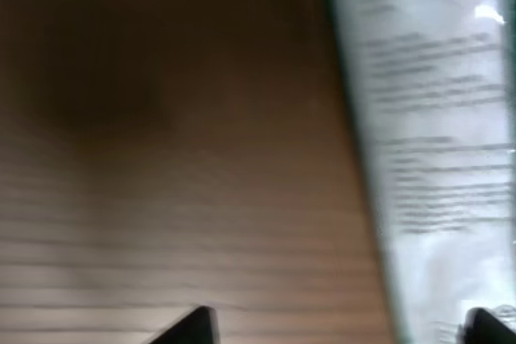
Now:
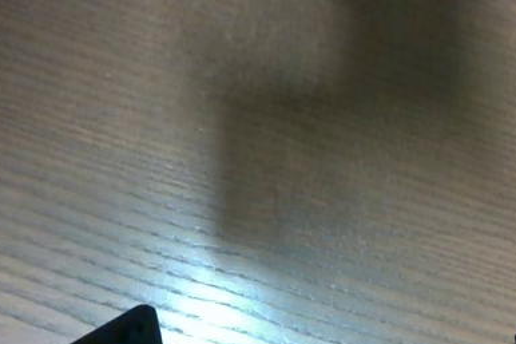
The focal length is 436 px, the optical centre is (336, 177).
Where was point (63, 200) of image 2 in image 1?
out of view
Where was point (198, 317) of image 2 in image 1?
out of view
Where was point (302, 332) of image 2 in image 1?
[64, 306]
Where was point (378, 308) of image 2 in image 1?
[161, 254]
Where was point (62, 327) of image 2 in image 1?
out of view
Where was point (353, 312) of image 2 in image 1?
[128, 266]
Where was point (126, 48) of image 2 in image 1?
out of view
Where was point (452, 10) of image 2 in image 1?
out of view
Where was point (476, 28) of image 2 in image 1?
out of view
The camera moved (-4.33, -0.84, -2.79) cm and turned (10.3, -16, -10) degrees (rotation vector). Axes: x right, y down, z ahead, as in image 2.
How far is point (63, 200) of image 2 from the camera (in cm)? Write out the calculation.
Same point in image 1: out of view, so can't triangulate
Estimated depth: about 17.1 cm
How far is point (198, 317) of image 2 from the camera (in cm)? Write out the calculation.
Same point in image 1: out of view, so can't triangulate
Estimated depth: about 17.8 cm
